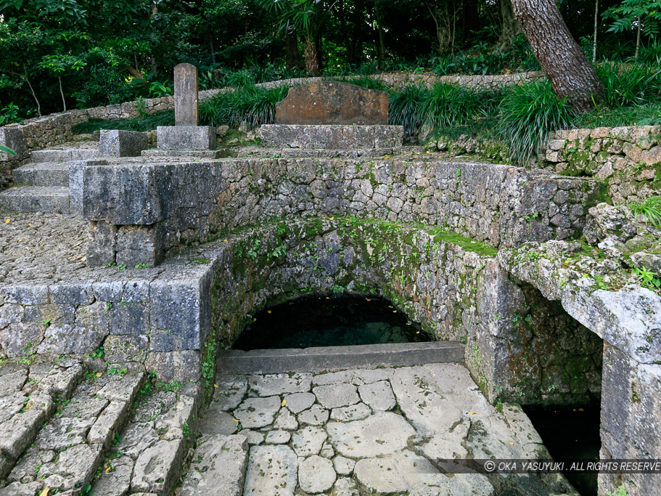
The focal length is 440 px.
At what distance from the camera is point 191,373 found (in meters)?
3.29

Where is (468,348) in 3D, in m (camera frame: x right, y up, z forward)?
(1.26, -0.92, 4.05)

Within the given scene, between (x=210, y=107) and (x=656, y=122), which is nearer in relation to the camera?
(x=656, y=122)

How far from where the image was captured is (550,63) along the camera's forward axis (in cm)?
492

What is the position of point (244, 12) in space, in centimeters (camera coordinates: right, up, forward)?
(-204, 561, 1063)

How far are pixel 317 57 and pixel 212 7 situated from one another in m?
3.21

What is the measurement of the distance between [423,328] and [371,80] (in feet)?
15.6

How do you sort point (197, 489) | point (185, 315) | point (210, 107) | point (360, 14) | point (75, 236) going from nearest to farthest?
point (197, 489) < point (185, 315) < point (75, 236) < point (210, 107) < point (360, 14)

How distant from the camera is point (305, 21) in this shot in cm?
834

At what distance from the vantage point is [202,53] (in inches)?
412

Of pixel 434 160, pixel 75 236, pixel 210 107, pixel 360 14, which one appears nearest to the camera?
pixel 75 236

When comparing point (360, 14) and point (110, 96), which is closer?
point (110, 96)

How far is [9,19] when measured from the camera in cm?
713

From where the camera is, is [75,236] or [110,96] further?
[110,96]

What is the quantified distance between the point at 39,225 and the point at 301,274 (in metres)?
2.93

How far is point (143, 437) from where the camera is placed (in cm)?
280

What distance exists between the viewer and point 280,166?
18.6ft

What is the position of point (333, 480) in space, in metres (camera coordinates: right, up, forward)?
(0.02, -1.50, 2.87)

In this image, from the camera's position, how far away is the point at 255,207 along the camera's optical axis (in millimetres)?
5409

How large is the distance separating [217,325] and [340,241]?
227cm

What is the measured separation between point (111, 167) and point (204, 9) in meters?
8.51

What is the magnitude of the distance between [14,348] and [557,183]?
4.23 meters

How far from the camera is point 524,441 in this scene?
3.19m
